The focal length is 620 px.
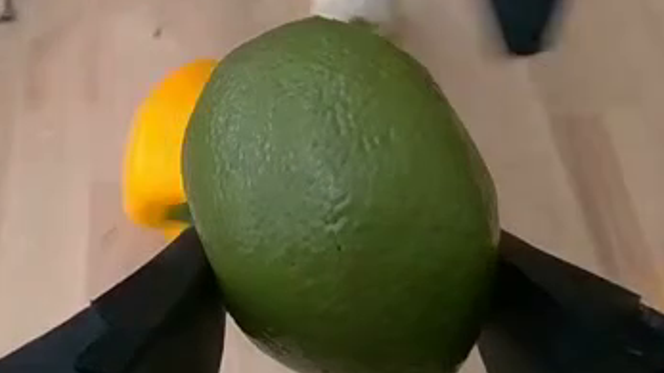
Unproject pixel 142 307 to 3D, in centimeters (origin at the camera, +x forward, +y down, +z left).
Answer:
(7.4, 1.5, 2.3)

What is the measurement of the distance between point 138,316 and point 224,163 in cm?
2.4

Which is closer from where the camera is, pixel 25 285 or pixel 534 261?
pixel 534 261

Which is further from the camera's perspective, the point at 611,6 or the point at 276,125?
the point at 611,6

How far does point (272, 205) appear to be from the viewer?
81mm

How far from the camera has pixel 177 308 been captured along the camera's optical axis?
0.246ft

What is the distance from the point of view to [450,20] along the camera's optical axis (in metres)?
0.35

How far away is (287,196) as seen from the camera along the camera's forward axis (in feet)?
0.26

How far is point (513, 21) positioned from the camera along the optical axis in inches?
5.45

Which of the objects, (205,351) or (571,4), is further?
(571,4)

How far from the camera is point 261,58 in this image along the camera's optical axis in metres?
0.09

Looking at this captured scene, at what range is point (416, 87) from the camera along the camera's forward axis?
3.41 inches

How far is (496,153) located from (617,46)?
0.10 meters

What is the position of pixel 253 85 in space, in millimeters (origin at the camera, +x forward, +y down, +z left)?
(87, -14, 11)

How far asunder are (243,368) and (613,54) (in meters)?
0.25

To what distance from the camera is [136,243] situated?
0.30 metres

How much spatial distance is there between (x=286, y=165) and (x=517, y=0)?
83mm

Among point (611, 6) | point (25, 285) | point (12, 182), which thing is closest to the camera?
point (25, 285)

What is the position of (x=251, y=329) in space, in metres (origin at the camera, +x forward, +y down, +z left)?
(0.089, 0.020, 0.012)

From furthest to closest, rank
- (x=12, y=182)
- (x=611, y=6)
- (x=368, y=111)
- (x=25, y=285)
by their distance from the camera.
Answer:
(x=611, y=6), (x=12, y=182), (x=25, y=285), (x=368, y=111)

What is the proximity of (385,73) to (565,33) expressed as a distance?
0.29 meters

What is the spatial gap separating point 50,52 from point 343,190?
32.9 cm

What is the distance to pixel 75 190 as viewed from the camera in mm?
311
